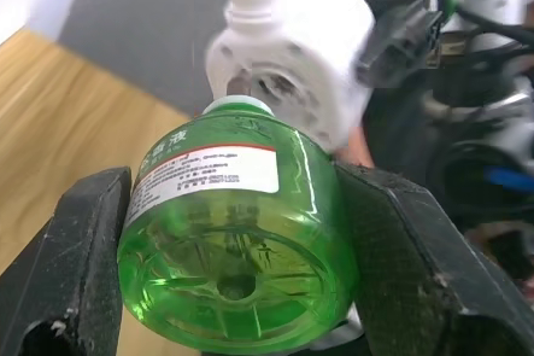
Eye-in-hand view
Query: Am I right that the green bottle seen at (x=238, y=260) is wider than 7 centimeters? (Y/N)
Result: N.
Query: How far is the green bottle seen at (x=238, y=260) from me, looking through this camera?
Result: 8.1 centimeters.
